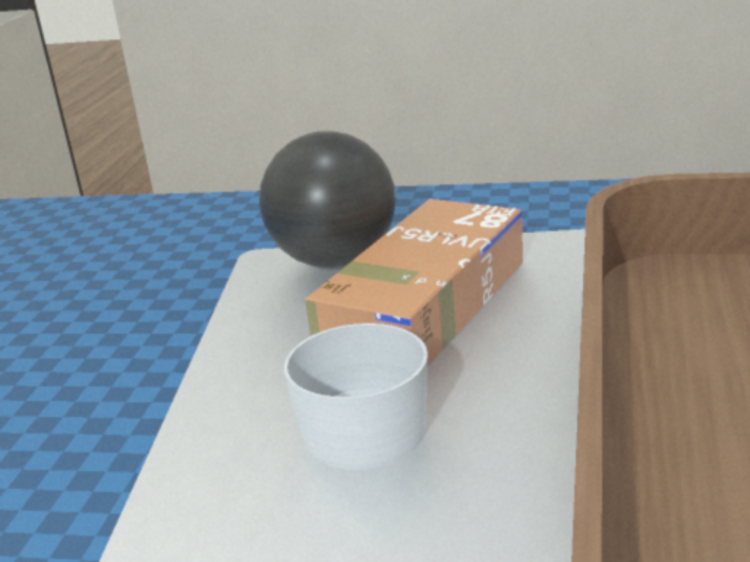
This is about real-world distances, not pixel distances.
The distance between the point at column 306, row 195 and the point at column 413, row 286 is 3.1 in.
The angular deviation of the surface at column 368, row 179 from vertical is 28°.
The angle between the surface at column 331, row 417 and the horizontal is 85°.
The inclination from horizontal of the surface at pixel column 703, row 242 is 90°.
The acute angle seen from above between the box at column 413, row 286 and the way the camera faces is 33°.
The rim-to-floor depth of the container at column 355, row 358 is 1.0 in.
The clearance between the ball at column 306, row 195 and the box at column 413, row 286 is 0.3 in.
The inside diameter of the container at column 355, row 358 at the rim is 1.9 in.
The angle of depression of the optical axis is 26°.
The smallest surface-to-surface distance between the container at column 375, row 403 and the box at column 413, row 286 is 0.5 in.
